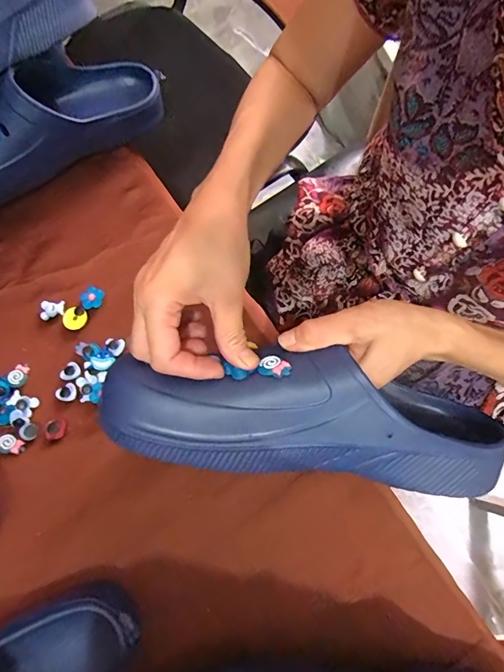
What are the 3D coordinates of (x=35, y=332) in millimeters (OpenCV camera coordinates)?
(-233, -4, 414)

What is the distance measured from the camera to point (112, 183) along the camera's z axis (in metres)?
0.463

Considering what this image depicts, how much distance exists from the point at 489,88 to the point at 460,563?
1031 mm

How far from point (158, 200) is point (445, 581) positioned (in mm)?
485

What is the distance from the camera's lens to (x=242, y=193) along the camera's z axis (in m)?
0.250

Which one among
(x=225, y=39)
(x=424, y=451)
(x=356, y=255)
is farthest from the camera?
(x=225, y=39)

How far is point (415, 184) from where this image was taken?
0.920 feet

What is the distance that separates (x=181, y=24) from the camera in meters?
0.846

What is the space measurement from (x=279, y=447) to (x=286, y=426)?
0.016 metres

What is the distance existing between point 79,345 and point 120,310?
0.185ft

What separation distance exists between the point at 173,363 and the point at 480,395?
32.3 centimetres

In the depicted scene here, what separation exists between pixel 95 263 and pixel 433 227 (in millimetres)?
348

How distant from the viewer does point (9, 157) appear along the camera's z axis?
418 mm

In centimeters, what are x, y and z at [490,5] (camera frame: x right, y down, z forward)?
(12.0, -16.5, 19.1)

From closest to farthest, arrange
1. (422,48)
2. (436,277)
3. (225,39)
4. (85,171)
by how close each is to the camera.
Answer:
(422,48) → (436,277) → (85,171) → (225,39)

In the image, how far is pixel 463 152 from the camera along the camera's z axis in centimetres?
24.6

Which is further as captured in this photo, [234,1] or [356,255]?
[234,1]

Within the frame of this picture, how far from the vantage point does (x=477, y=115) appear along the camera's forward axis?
0.225m

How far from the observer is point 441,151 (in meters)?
0.255

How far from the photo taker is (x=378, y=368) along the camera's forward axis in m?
0.256

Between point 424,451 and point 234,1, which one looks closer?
point 424,451

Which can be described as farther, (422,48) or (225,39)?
(225,39)

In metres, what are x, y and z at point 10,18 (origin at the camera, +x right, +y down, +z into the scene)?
(-0.232, -0.306, 0.368)
